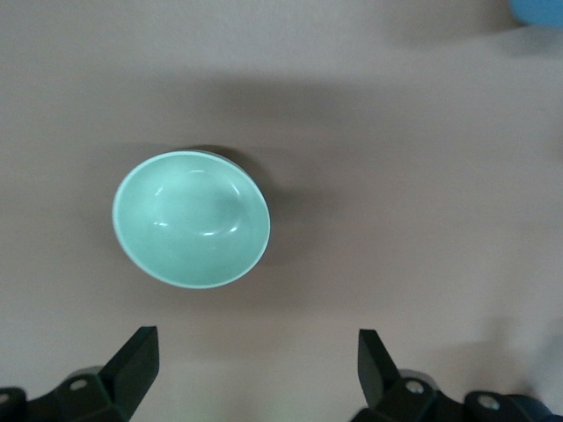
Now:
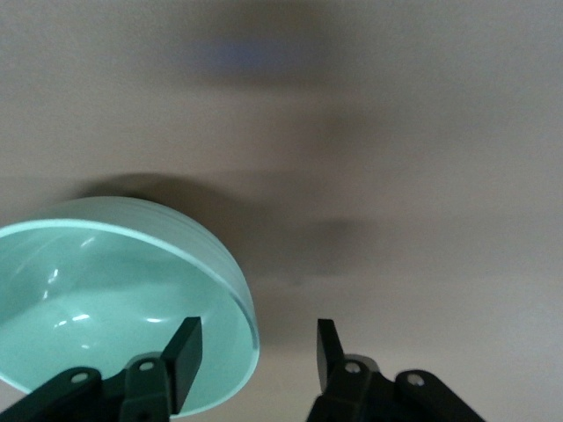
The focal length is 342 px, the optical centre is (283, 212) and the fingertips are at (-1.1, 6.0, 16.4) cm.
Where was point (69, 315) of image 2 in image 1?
[158, 219]
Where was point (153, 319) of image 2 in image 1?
[207, 233]
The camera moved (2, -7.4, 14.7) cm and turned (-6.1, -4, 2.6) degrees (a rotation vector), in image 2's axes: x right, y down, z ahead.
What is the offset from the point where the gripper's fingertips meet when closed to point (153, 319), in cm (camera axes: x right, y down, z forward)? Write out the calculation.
Match in image 1: (207, 233)
Lens distortion: small
Without the rotation = (207, 233) rotated by (6.1, 4, -2.6) degrees = (232, 199)
Parallax in y = 199 - 319 = -120 px
Pixels from centre = 199 - 212 = -13 px
Depth = (focal length * move down - pixels from centre * move ahead) / parallax = (342 * (-7.4) - (-13) * 14.7) / (-120) = (-2530.8 - (-191.1)) / (-120) = -2339.7 / (-120) = 19.5 cm
Right of the camera = (x - centre x) * depth / focal length = (153 - 283) * 19.5 / 342 = -7.4 cm
Down from the camera = (y - centre y) * depth / focal length = (319 - 212) * 19.5 / 342 = 6.1 cm
From the fingertips = (right, down, depth) - fingertips = (-7.4, 6.1, 19.5) - (-1.1, 6.0, 16.4) = (-6.3, 0.1, 3.1) cm
If I closed now, would that point be between the fingertips? no
